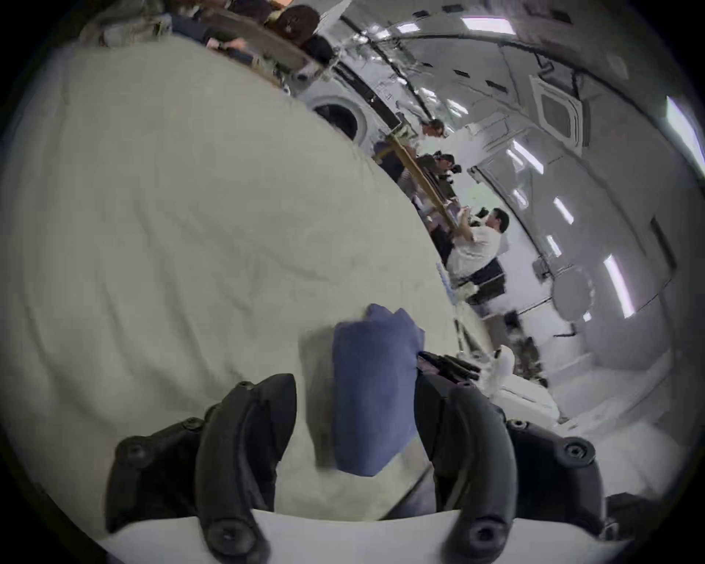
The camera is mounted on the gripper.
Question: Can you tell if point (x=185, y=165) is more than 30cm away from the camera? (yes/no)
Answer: no

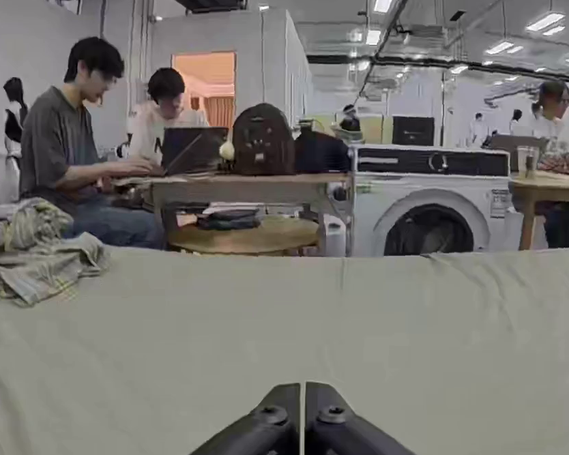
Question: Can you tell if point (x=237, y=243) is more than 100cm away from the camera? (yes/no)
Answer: yes

